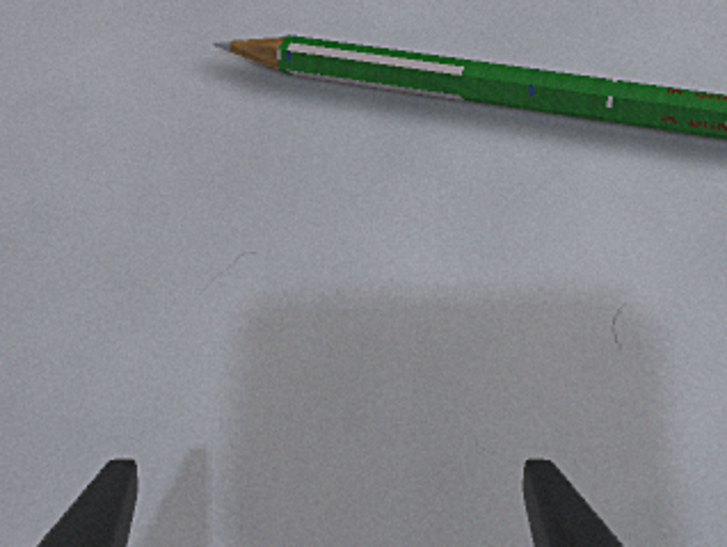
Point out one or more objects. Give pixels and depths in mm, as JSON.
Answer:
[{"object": "pencil", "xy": [611, 101], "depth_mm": 194}]

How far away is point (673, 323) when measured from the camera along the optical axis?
0.176 meters

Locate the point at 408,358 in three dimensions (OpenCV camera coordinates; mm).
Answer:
(7, 13, 180)

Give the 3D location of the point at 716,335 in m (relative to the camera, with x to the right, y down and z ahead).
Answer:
(0.052, 0.009, 0.174)

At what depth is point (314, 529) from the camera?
0.546 ft

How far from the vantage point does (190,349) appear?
0.187 meters

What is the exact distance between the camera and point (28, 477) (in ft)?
0.584

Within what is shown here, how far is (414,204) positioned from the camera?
19.6 centimetres

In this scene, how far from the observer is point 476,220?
19.2 centimetres

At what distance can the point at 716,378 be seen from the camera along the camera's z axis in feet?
0.558

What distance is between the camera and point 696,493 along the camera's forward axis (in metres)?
0.161
